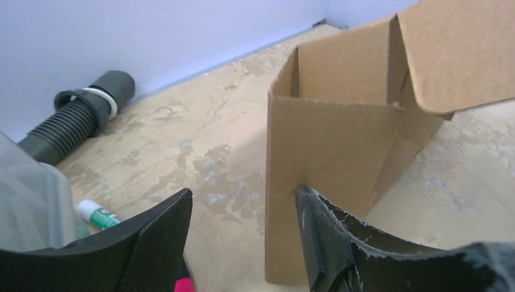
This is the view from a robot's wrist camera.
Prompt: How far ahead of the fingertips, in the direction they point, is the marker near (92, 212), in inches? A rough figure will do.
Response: 2 in forward.

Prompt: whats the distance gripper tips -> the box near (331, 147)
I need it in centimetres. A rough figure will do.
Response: About 5 cm.

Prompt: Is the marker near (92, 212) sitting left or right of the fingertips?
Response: Going by the photo, left.

